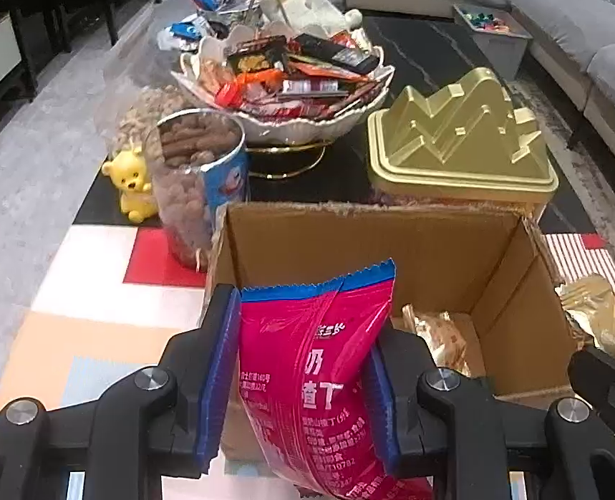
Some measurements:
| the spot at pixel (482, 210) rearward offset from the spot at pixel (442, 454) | 24.0 cm. |
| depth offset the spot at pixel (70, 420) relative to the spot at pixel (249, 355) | -3.4 cm. |
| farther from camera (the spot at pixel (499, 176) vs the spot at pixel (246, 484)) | The spot at pixel (499, 176). |
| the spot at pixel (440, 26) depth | 94.7 cm. |
